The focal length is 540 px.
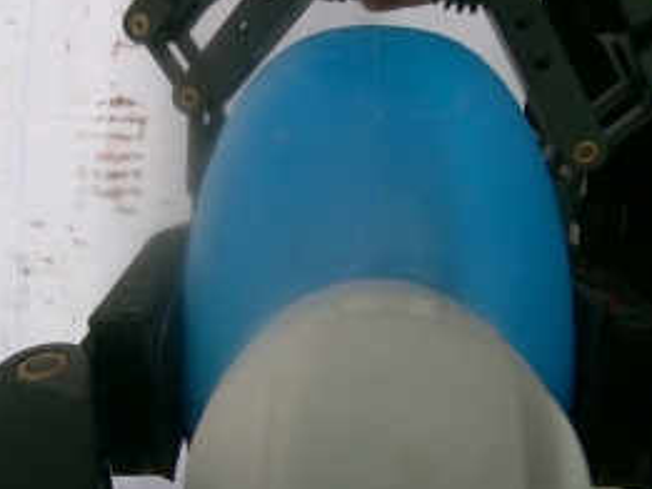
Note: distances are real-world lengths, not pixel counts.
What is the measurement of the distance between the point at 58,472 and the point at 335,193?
0.043 meters

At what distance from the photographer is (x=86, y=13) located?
31.6 centimetres

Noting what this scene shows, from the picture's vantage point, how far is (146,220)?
1.092ft

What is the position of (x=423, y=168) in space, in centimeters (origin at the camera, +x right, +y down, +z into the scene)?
(1.2, -1.0, 7.0)

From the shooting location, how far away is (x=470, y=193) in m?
0.070

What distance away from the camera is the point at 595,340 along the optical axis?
75mm

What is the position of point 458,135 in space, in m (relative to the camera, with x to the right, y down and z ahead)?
(0.017, -0.014, 0.072)

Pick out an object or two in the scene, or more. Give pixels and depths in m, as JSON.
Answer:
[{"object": "white cap", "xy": [380, 437], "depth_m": 0.051}, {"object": "bottle", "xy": [380, 175], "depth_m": 0.069}]

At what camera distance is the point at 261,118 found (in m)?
0.076

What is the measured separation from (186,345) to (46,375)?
19 mm

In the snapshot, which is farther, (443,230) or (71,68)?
(71,68)

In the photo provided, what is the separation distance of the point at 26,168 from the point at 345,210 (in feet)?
1.073

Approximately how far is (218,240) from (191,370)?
0.061 feet

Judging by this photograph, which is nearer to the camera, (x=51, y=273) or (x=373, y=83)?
(x=373, y=83)

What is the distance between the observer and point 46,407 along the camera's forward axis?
60 mm

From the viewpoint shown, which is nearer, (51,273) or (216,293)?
(216,293)

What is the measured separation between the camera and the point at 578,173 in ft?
0.455

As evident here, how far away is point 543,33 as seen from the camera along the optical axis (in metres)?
0.127
